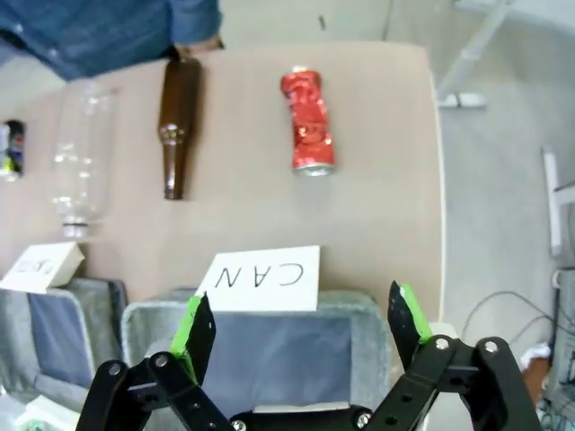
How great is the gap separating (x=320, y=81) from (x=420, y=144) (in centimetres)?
15.0

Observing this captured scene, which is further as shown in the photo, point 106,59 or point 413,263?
point 106,59

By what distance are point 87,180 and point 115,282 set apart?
0.552ft

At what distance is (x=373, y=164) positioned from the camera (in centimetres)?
39.7

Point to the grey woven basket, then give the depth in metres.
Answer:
(356, 303), 0.301 metres

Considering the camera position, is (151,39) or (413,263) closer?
(413,263)

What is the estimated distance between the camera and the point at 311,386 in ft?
1.265

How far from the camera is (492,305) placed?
1149 mm

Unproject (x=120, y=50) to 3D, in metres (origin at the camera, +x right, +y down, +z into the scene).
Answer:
(-0.300, -0.306, 0.479)

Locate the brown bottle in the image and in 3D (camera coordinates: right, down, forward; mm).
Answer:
[178,126], at (-137, -119, 385)

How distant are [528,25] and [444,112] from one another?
2.833ft

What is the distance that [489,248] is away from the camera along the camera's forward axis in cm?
116.7

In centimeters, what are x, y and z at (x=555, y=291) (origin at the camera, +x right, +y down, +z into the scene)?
(121.2, 31.8, 110.2)

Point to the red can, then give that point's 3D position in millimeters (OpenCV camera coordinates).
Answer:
[307, 122], at (23, -115, 369)

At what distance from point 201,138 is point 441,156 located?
0.321 meters

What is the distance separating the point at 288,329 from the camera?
394 millimetres

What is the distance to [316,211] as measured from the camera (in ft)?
1.322

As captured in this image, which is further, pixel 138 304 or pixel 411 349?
pixel 138 304

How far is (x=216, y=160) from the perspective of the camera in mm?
423

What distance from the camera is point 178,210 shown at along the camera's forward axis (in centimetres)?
42.7
